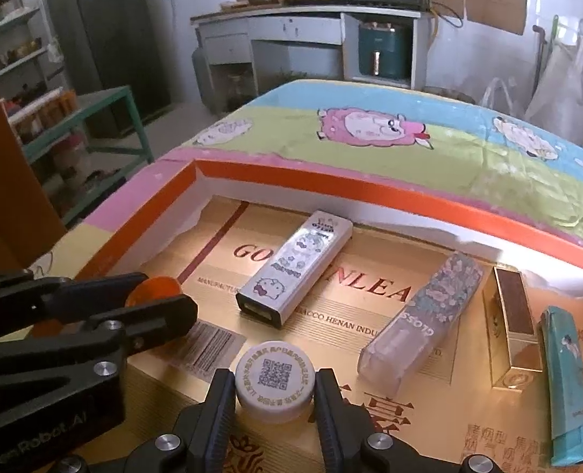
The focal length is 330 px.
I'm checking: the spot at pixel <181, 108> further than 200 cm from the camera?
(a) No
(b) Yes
b
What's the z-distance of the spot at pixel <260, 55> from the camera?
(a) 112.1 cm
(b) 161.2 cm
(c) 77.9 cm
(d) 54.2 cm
b
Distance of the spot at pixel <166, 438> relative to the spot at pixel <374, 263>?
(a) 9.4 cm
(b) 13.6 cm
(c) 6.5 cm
b
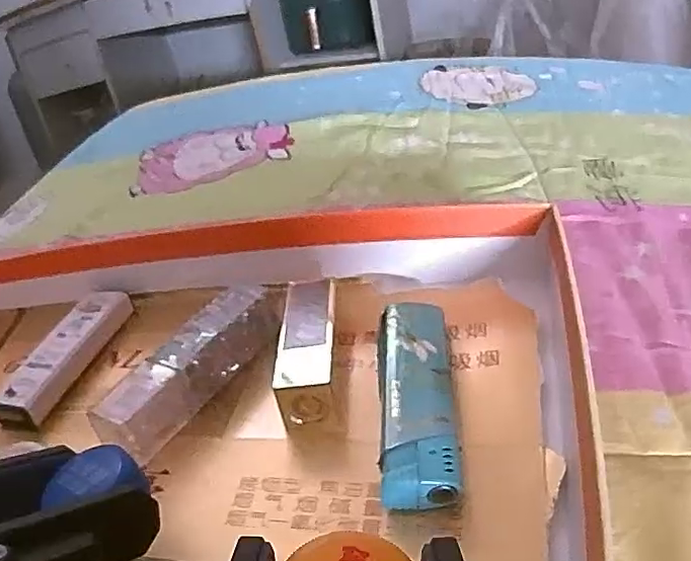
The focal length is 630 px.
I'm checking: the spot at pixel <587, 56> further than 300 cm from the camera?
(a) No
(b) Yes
a
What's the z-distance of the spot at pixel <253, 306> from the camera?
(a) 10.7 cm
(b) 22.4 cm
b
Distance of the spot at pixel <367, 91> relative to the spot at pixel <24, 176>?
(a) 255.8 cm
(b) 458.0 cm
a
